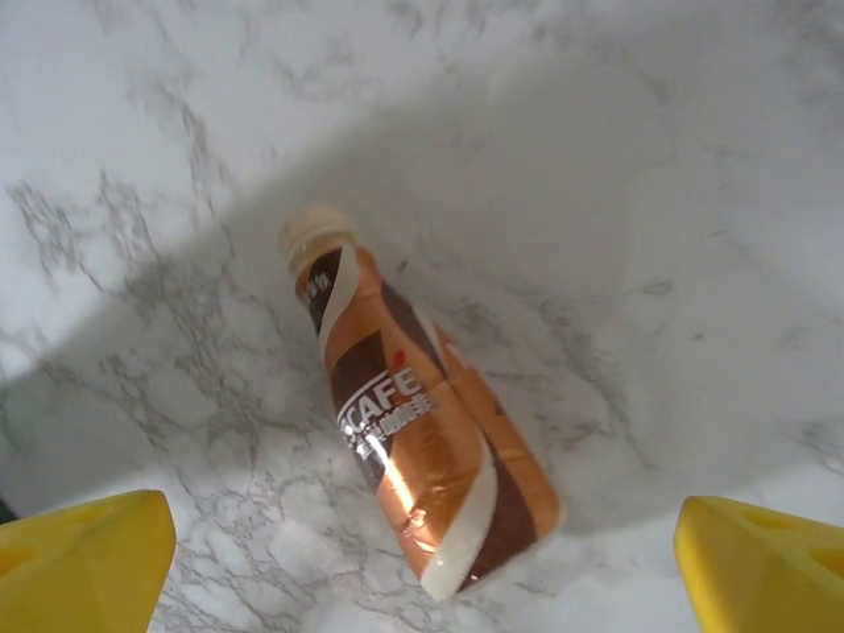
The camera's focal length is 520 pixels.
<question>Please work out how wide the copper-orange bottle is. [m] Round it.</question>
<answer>0.05 m.</answer>
